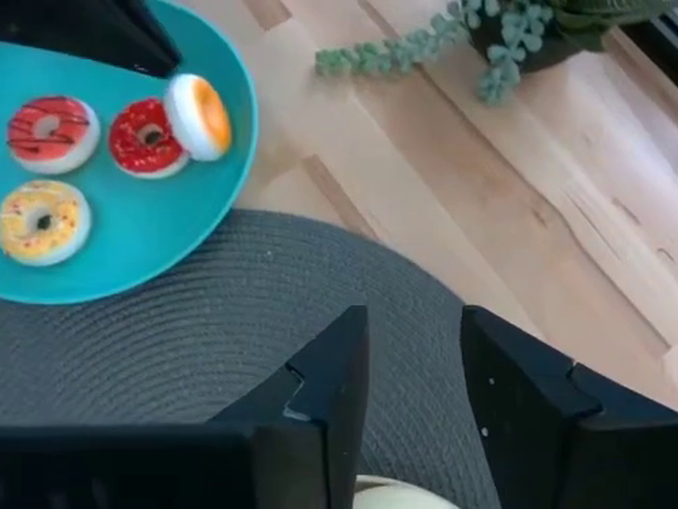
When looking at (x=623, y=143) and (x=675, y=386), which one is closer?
(x=675, y=386)

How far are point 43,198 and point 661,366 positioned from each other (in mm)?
362

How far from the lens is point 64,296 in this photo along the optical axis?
254 mm

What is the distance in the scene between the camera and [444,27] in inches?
10.67

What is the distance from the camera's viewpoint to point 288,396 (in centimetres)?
6.5

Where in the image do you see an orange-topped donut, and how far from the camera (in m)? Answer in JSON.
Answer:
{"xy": [201, 113], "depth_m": 0.257}

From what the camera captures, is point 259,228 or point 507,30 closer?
point 507,30

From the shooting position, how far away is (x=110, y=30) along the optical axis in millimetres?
221

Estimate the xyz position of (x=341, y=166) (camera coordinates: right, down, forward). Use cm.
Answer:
(0.2, -5.5, 28.9)

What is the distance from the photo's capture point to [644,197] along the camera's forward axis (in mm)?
272

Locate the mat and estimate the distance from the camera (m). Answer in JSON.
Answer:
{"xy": [215, 340], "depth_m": 0.264}

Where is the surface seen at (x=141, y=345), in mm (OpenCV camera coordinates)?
(-109, 51, 265)

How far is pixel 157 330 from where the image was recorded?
26.7cm

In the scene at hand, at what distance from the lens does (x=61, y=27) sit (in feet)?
0.700

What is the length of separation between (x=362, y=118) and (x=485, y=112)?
0.081 meters

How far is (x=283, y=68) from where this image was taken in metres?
0.309

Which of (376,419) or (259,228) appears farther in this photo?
(259,228)

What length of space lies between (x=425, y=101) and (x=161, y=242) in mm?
186

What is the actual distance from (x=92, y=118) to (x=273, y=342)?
6.84 inches
